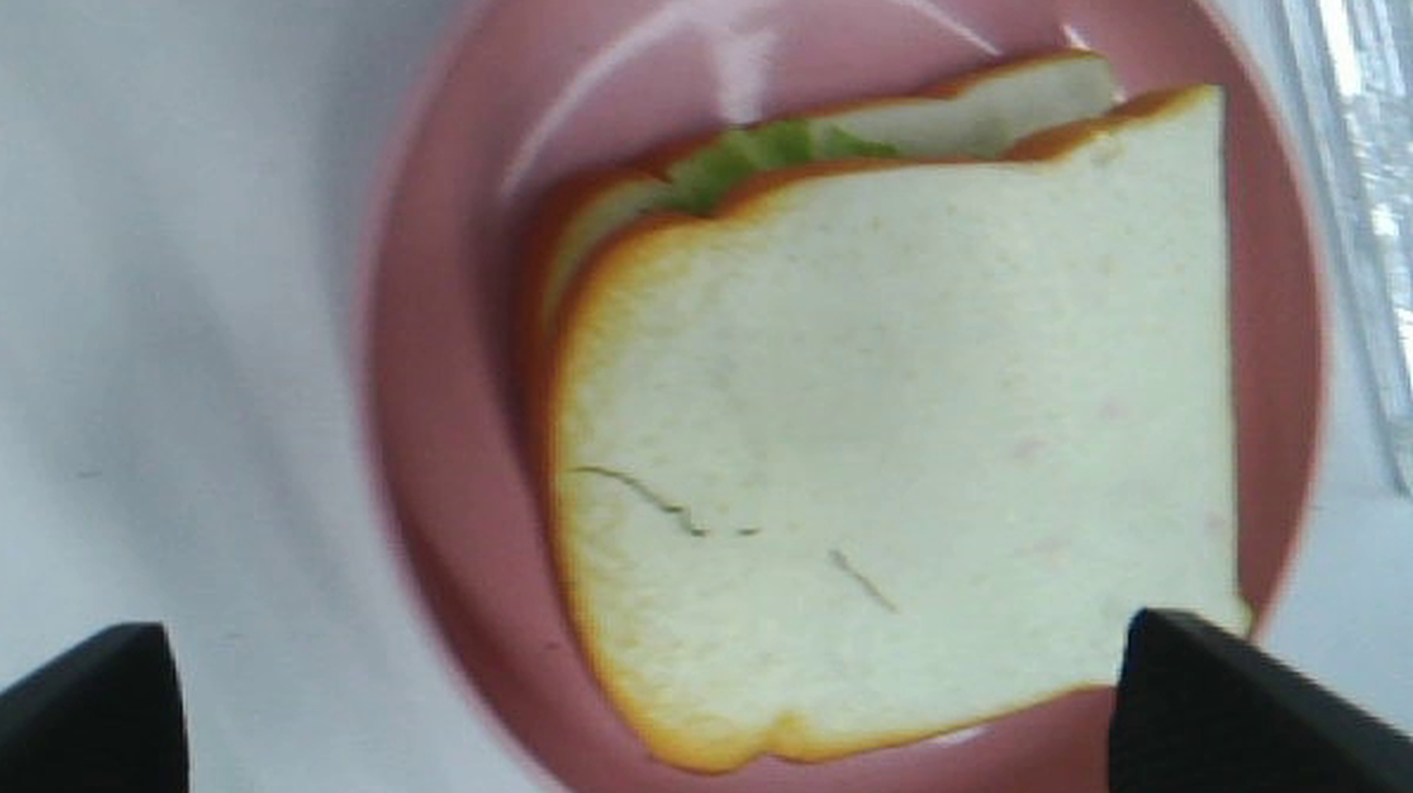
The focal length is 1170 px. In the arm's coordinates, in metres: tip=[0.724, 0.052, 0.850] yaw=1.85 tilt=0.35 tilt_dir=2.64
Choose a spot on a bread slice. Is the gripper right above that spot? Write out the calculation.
Bread slice: at (886, 421)
Spot straight below the gripper: (490, 483)
Error right in the image ≈ 0.068 m
Error up in the image ≈ 0.016 m
Image right, in the arm's axes = (cos(yaw), sin(yaw)) = (cos(1.85), sin(1.85)) = (-0.276, 0.961)
Image up, in the arm's axes = (-sin(yaw), cos(yaw)) = (-0.961, -0.276)
Move = error right × image right + error up × image up = 0.068 × (-0.276, 0.961) + 0.016 × (-0.961, -0.276) = (-0.034, 0.061) m
Goal = tip + move = (0.724, 0.052) + (-0.034, 0.061) = (0.690, 0.113) m
Length of the move = √((-0.034)² + 0.061²) = 0.070 m
Lined up (within 0.02 m)? 0.070 ≥ 0.02, so no
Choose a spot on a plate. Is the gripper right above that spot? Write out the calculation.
Plate: at (682, 5)
Spot straight below the gripper: (490, 483)
Error right in the image ≈ 0.039 m
Error up in the image ≈ 0.095 m
Image right, in the arm's axes = (cos(yaw), sin(yaw)) = (cos(1.85), sin(1.85)) = (-0.276, 0.961)
Image up, in the arm's axes = (-sin(yaw), cos(yaw)) = (-0.961, -0.276)
Move = error right × image right + error up × image up = 0.039 × (-0.276, 0.961) + 0.095 × (-0.961, -0.276) = (-0.102, 0.011) m
Goal = tip + move = (0.724, 0.052) + (-0.102, 0.011) = (0.622, 0.063) m
Length of the move = √((-0.102)² + 0.011²) = 0.103 m
Lined up (within 0.02 m)? 0.103 ≥ 0.02, so no
